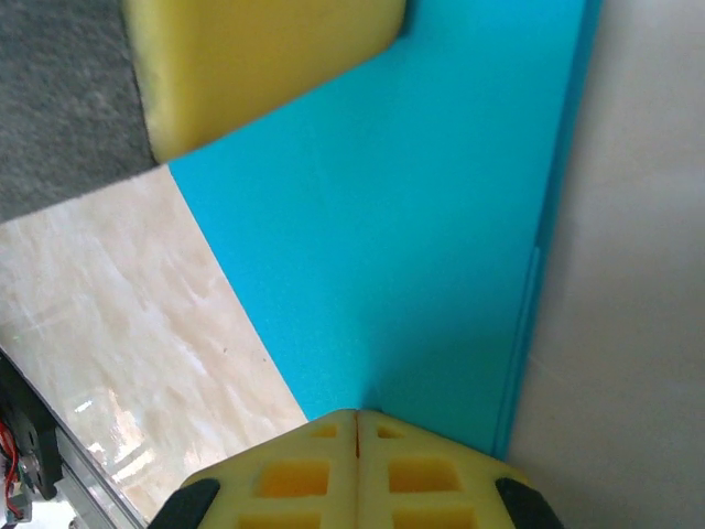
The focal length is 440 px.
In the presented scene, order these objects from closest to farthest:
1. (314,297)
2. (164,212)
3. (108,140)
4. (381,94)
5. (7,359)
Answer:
(108,140), (381,94), (314,297), (164,212), (7,359)

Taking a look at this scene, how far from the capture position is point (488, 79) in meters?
0.060

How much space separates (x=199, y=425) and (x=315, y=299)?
77 mm

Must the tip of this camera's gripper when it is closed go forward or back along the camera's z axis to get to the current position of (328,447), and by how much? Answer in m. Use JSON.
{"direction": "back", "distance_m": 0.020}

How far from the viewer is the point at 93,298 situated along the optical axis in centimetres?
17.0

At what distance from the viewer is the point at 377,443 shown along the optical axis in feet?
0.244

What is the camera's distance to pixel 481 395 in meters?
0.074

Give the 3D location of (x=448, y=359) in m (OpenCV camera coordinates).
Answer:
(0.017, 0.016, 0.077)

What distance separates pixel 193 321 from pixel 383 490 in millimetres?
85

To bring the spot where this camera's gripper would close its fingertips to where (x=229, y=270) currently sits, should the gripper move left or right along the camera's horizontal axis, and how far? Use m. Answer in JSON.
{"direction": "left", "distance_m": 0.032}

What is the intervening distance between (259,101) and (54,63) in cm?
2.0

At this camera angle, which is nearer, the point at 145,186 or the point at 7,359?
the point at 145,186

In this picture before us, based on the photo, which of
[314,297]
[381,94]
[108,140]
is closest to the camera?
[108,140]

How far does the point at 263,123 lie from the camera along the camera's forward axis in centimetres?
9.0

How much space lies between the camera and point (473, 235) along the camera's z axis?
0.068 m

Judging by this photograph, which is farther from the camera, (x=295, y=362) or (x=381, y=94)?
(x=295, y=362)

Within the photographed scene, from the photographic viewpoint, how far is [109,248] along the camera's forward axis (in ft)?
0.492

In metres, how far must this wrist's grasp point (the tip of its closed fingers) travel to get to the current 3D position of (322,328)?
0.023

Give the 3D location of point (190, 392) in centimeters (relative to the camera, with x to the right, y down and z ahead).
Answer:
(-5.3, 4.0, 13.9)

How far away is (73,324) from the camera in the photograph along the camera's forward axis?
19.1 cm

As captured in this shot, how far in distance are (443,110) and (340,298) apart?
0.137 ft

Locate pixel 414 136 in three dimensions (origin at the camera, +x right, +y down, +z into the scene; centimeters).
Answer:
(1.0, -2.1, 7.0)

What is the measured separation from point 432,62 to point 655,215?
0.037 m

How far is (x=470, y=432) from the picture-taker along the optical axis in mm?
77

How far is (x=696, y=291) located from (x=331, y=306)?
61mm

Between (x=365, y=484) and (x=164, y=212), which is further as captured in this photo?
(x=164, y=212)

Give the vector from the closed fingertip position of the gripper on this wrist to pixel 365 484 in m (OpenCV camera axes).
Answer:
(0.001, -0.004, -0.031)
